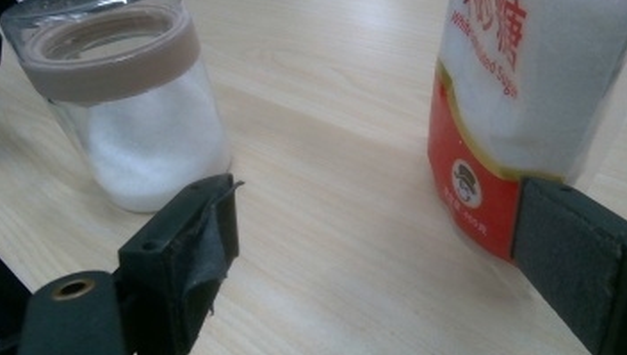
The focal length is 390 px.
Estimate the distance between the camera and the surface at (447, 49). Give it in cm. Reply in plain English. Looks like 17.4 centimeters.
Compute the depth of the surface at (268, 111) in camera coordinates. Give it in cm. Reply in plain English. Estimated at 29.8 centimeters.
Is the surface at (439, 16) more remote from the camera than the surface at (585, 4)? Yes
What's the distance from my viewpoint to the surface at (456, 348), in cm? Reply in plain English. Looks like 15.1 centimeters.
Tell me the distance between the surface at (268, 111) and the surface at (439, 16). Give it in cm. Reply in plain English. Somewhere around 22.6 centimeters.
